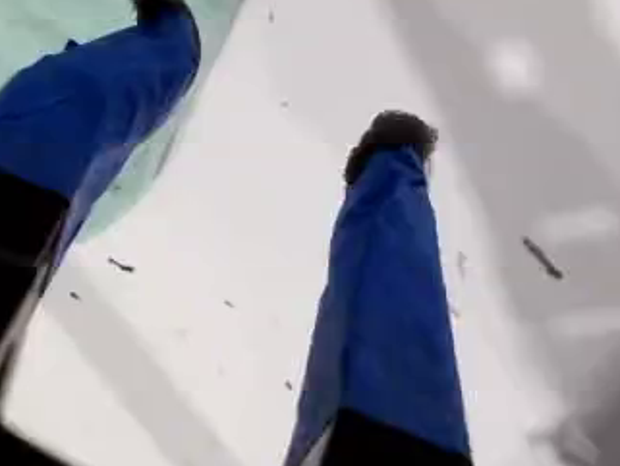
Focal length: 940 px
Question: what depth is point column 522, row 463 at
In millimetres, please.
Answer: 296

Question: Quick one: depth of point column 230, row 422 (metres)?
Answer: 0.36

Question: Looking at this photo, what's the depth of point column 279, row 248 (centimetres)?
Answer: 30

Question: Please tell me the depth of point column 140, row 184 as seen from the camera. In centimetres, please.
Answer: 31

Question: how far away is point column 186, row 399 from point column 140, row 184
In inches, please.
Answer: 4

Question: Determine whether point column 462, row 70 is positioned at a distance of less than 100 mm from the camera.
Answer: no

